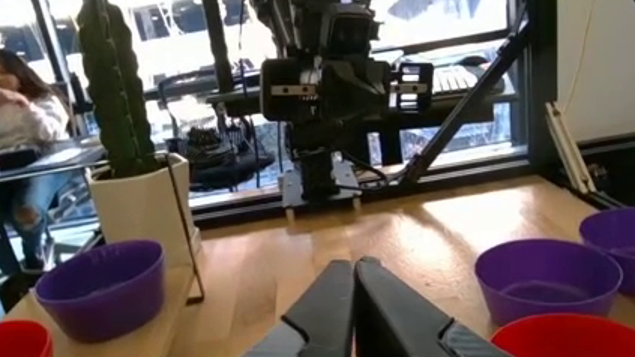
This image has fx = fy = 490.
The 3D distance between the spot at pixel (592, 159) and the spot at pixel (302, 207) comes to 47.7 centimetres.
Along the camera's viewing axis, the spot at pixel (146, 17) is 310.0 centimetres out.
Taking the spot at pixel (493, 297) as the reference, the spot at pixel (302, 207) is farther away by 35.7 centimetres.
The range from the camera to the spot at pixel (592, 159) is 79.4 centimetres.
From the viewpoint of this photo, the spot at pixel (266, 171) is 250.8 centimetres away.
